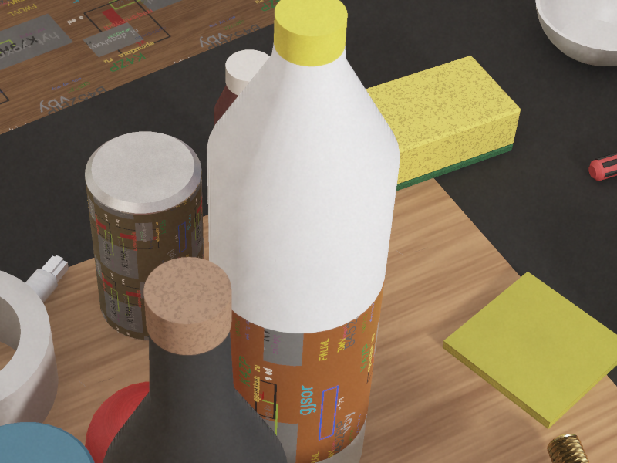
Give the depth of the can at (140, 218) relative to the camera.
approximately 73 cm
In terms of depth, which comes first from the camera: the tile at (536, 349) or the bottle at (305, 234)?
the bottle
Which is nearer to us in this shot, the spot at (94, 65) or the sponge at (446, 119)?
the sponge at (446, 119)
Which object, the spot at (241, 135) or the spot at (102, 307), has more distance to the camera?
the spot at (102, 307)
